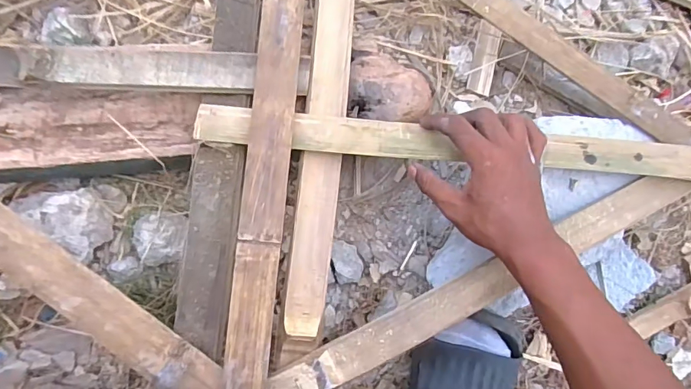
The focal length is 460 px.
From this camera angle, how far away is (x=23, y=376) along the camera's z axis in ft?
1.501

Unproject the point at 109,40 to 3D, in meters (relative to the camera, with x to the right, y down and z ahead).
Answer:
(-0.235, -0.154, 0.480)

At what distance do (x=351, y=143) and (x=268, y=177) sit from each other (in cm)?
7.8

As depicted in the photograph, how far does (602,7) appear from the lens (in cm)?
50.1

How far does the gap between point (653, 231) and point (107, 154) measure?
22.55 inches

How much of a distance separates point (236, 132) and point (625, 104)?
35.8 centimetres

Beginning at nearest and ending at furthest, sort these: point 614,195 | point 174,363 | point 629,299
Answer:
point 174,363 < point 614,195 < point 629,299

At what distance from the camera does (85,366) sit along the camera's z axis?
47.6 centimetres

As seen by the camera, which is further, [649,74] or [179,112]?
[649,74]

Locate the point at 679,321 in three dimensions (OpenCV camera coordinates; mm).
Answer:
(384, 145, 502)

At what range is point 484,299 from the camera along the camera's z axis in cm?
39.8

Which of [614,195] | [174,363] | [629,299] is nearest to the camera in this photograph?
[174,363]

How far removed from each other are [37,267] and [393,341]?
0.282 m

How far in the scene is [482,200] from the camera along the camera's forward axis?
35.5cm

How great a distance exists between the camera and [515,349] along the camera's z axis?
443 mm

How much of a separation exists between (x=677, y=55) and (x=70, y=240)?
2.195 ft

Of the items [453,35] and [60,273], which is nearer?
[60,273]

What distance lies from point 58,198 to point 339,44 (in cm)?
29.5

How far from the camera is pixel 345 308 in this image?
0.485 meters

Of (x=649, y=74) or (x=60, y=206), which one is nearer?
(x=60, y=206)

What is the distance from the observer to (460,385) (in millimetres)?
423

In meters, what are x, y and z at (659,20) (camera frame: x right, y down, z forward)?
(0.353, -0.196, 0.497)

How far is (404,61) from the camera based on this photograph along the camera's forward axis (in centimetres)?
50.3
